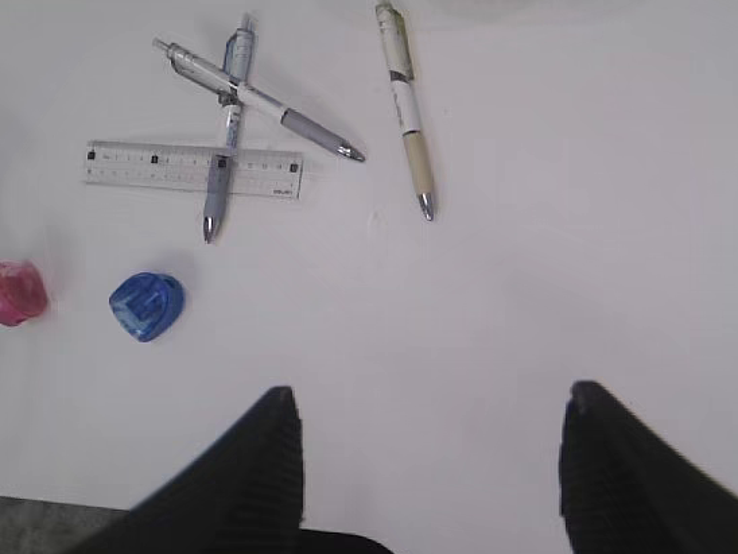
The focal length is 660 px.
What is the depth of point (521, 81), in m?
0.40
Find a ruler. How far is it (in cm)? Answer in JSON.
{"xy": [193, 169], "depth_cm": 43.0}
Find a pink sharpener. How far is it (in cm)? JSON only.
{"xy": [20, 294], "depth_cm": 42.5}
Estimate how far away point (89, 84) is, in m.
0.45
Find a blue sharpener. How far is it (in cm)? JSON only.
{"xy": [146, 305], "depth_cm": 41.6}
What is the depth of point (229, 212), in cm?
42.8
